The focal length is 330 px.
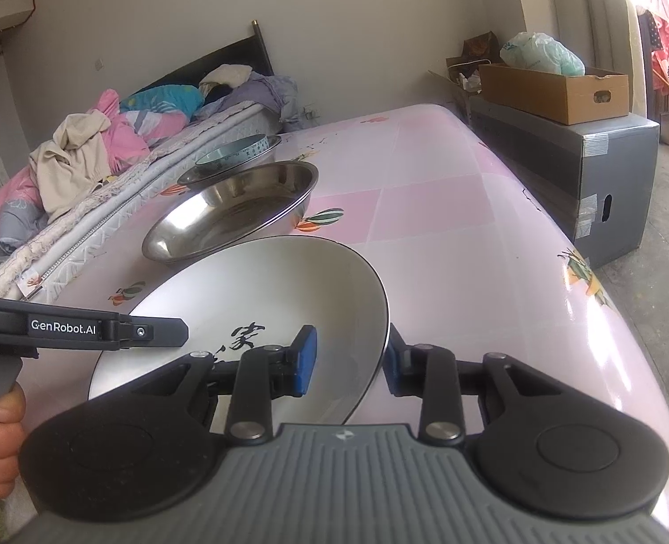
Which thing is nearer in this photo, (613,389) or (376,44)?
(613,389)

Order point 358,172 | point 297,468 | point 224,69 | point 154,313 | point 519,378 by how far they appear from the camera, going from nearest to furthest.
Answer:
point 297,468 < point 519,378 < point 154,313 < point 358,172 < point 224,69

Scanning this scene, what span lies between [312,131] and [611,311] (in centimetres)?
65.5

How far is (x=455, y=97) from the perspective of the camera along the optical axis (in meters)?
1.542

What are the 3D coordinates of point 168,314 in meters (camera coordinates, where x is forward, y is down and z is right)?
(0.196, 0.029, -0.108)

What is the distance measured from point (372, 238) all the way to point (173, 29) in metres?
2.402

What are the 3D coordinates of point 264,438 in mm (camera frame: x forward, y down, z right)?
(56, 31, -13)

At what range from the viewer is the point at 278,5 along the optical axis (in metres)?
1.488

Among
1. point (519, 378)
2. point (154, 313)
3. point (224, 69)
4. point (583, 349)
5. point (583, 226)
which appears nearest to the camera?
point (519, 378)

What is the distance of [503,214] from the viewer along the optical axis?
235 mm

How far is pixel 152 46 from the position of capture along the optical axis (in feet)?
5.585

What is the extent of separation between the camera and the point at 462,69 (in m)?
1.403

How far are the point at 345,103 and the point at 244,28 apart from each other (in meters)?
0.834

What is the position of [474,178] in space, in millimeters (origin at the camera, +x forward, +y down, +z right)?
(295, -90, 137)

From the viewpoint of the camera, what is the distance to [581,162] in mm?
546

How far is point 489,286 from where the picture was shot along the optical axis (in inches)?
7.18

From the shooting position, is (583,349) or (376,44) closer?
(583,349)

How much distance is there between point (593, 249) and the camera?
686mm

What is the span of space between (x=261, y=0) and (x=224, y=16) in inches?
10.59

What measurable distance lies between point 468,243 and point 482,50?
1.688 m

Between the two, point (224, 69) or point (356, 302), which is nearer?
point (356, 302)

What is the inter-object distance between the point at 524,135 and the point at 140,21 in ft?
8.372

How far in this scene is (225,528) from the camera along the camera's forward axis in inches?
1.35
